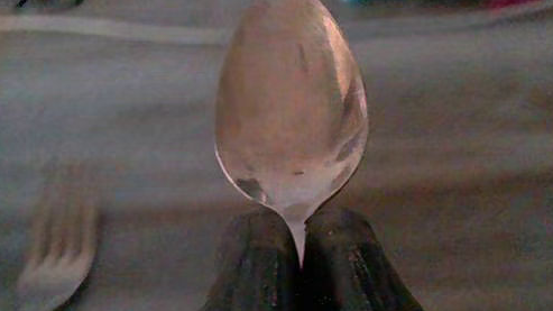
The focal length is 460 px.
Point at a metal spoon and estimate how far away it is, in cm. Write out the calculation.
Pixel: (293, 120)
Endpoints: (239, 190), (338, 28)
Span in pixels = √((338 - 239)² + (190 - 28)²) = 190 px
Actual span ≈ 5.1 cm
Depth = focal length × actual span / span in pixels = 460 × 5.1 / 190 = 12.3 cm
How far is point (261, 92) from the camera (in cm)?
12.2
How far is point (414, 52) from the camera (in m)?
0.22
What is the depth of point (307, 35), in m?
0.12
